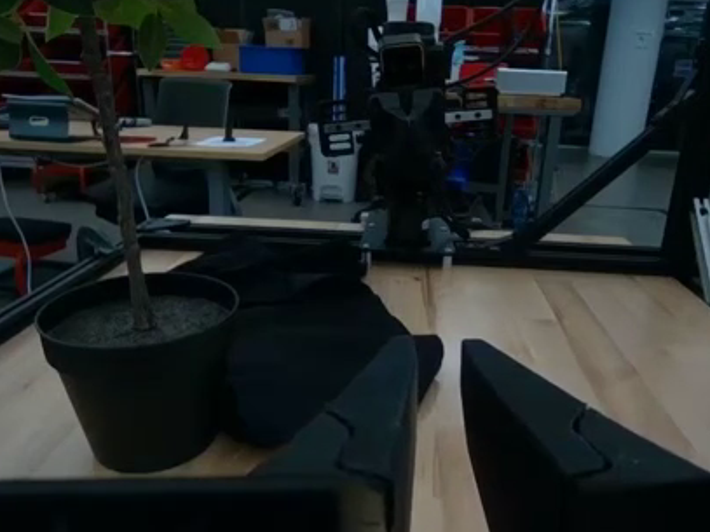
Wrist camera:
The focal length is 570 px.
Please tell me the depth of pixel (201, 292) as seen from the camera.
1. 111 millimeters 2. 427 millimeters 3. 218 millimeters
2
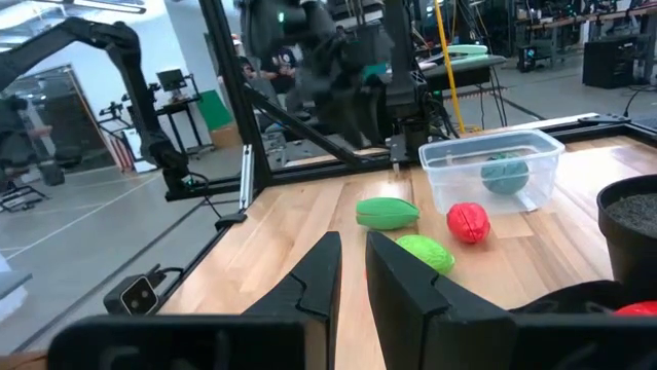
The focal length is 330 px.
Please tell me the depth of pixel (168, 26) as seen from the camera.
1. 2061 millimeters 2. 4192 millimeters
2
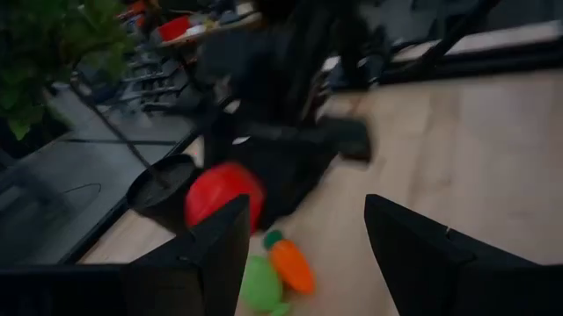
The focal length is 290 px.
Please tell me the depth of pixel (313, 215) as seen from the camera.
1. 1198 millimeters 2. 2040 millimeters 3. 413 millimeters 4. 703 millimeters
3
